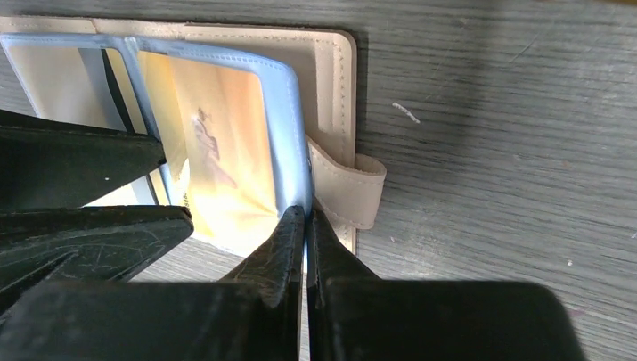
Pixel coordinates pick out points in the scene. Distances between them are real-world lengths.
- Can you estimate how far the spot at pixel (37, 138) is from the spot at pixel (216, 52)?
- Straight line: 2.8 inches.
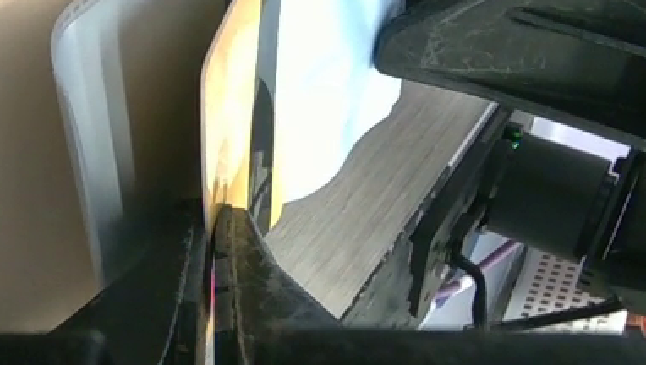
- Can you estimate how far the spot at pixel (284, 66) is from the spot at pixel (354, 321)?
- Straight line: 7.6 inches.
